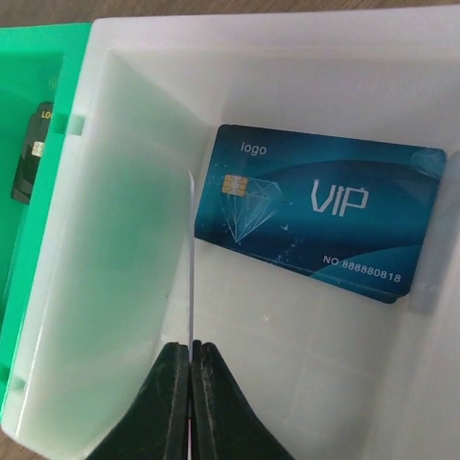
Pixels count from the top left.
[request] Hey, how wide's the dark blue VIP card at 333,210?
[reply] My estimate is 0.055 m.
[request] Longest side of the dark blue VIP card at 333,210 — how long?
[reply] It's about 0.088 m long.
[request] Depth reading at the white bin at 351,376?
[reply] Close to 0.146 m.
